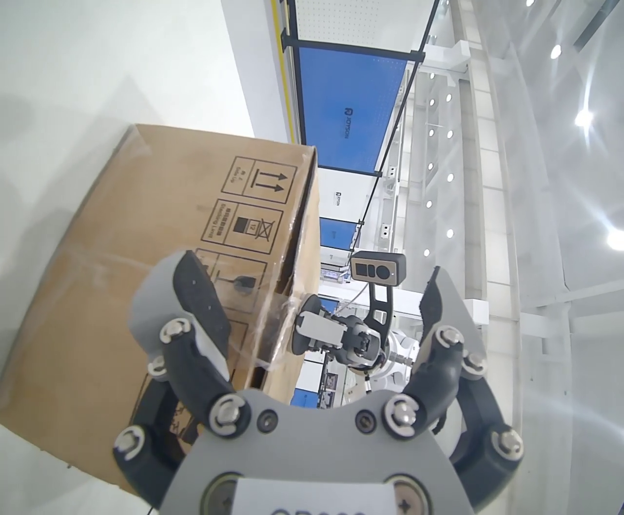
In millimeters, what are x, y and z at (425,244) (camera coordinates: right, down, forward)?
(2973, -377, 6307)

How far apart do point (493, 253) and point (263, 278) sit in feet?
19.192

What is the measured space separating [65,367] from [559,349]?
216.90 inches

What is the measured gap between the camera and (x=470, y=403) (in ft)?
0.237

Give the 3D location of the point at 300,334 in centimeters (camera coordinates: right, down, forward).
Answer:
(-1.4, 6.9, 20.9)

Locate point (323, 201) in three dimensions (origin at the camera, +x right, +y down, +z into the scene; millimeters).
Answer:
(125, -964, 3987)

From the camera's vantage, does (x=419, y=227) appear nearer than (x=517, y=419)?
No

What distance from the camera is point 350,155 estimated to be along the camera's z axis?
9.653 ft

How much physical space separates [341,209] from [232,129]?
12.567 feet

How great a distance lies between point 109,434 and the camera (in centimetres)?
12.5

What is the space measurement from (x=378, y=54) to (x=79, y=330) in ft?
8.211

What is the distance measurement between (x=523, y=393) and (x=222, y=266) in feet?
19.704

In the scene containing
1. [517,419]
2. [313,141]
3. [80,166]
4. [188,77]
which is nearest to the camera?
[80,166]

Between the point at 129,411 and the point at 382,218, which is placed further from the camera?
the point at 382,218

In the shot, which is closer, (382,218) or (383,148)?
(383,148)

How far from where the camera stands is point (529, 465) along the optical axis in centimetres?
347.4

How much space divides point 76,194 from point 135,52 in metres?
0.133

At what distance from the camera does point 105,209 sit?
0.166 m

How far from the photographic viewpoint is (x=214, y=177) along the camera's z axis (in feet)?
0.560

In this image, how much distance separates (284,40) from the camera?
1.844m

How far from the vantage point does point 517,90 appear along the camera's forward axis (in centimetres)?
460.9

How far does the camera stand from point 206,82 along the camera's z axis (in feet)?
0.913

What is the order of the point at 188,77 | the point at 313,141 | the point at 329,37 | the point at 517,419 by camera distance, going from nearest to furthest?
the point at 188,77
the point at 329,37
the point at 313,141
the point at 517,419
